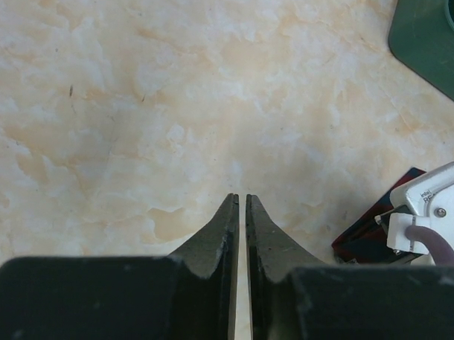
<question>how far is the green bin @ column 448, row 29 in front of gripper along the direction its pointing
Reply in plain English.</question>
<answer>Looking down the gripper's axis, the fingertips are behind the green bin by 23.6 cm.</answer>
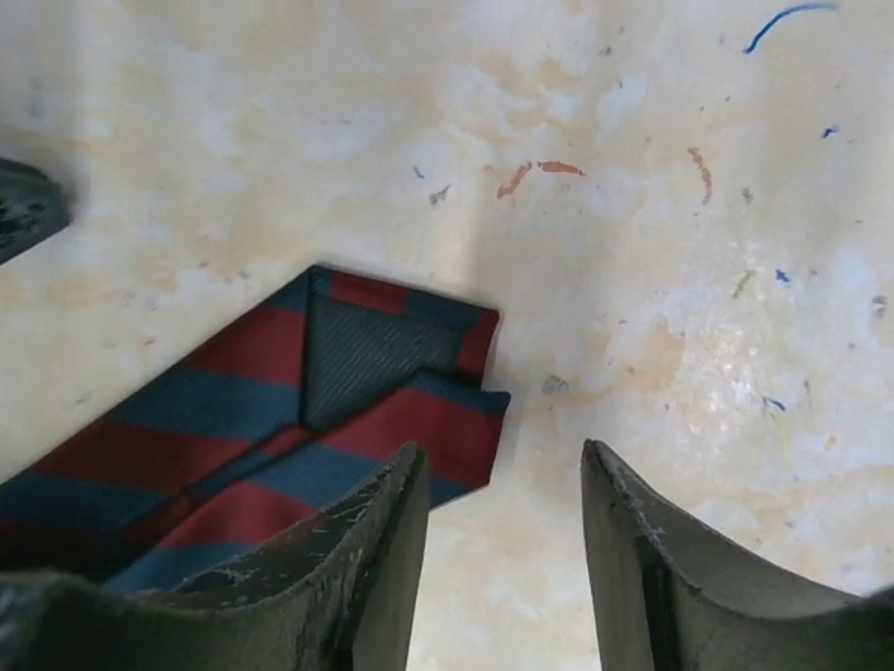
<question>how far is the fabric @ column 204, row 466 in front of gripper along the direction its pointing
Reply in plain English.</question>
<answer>Looking down the gripper's axis, the fingertips are behind the fabric @ column 204, row 466 by 1.9 cm.</answer>
